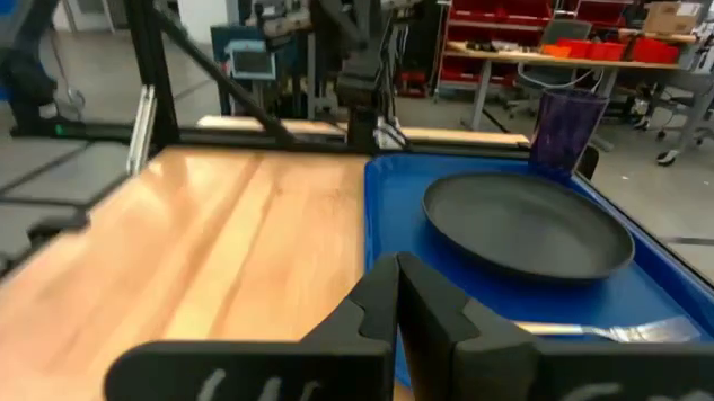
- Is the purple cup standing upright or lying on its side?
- The purple cup is standing upright.
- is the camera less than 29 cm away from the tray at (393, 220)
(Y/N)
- N
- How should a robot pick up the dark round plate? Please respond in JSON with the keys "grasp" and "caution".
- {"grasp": "Pinch the raised rim from one side with one finger above and one below.", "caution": "Lift slowly and keep it level, avoiding contact with the neighbouring items."}
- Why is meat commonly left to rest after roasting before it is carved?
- Resting helps the meat retain its juices when it is carved.
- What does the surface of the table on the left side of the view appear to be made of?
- It appears to be made of wood.
